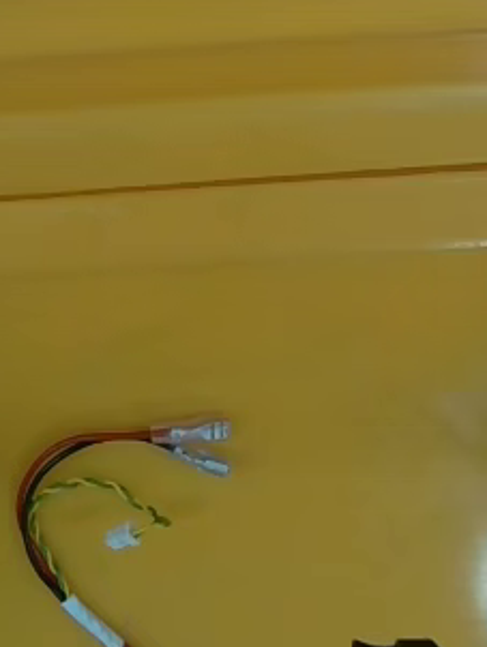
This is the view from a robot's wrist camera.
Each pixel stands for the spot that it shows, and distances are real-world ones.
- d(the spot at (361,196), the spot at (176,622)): 6 inches
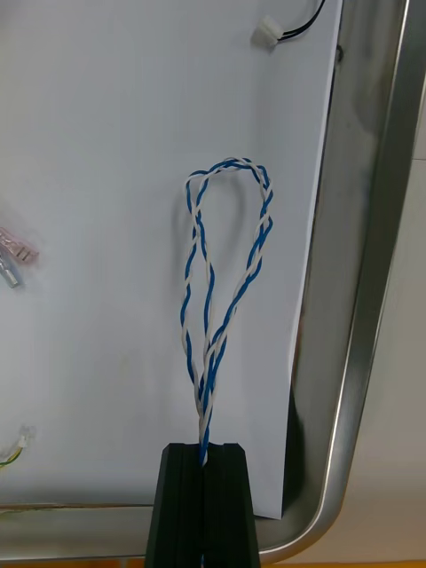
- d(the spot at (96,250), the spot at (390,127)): 4 inches
